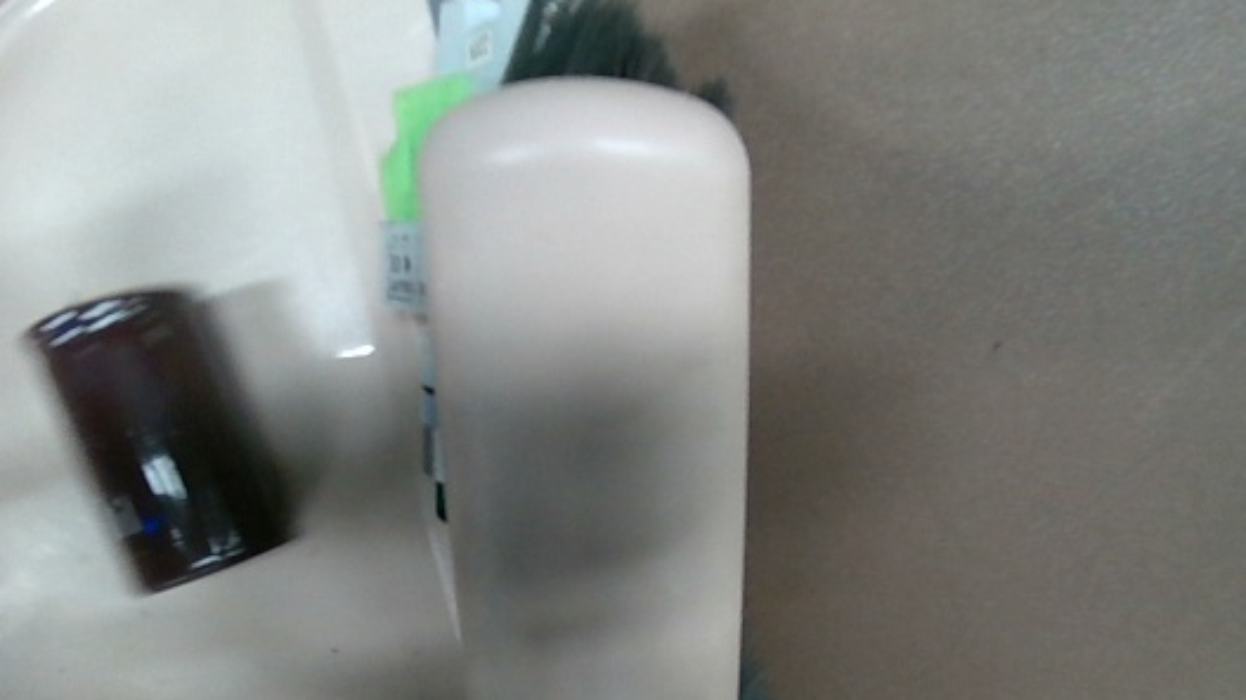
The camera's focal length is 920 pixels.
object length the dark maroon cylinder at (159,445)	2.2 in
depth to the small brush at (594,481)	4.6 in
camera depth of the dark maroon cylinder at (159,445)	6.7 in
